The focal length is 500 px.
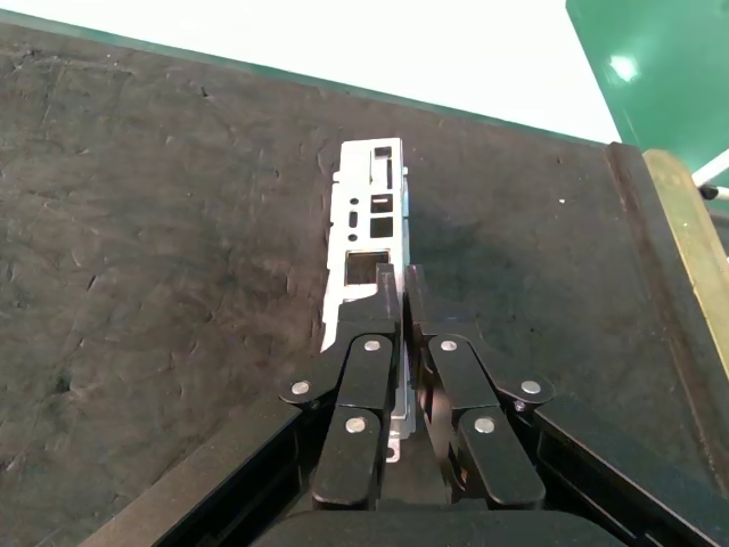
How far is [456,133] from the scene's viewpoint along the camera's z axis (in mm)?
283

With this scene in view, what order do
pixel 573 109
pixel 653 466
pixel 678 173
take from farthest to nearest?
pixel 573 109 > pixel 678 173 > pixel 653 466

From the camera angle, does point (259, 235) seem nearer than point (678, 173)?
Yes

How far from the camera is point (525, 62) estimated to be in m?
0.469

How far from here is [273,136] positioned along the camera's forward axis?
0.806 feet

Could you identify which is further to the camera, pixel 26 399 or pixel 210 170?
pixel 210 170

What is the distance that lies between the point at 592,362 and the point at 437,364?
156 millimetres

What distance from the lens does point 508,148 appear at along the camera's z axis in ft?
0.950

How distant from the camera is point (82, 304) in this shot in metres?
0.184

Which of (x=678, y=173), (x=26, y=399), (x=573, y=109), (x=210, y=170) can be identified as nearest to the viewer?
(x=26, y=399)

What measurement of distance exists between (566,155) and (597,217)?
0.044 m

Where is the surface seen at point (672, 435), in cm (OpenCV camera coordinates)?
(14.4, 7.6, 22.6)

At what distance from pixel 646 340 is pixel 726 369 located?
0.141 feet

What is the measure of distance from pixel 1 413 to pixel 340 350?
12.4cm

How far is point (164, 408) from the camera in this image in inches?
6.84

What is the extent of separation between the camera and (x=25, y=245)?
0.620 feet

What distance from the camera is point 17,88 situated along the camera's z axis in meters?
0.221

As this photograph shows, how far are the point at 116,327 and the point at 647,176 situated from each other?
0.305m

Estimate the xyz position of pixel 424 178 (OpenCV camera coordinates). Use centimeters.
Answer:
(3.1, -5.0, 26.1)

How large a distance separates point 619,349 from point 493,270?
0.073 meters

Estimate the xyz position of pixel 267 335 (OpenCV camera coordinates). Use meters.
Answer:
(-0.039, 0.025, 0.197)

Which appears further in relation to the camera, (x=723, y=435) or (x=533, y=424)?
(x=723, y=435)

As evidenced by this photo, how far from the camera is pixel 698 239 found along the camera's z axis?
11.35 inches
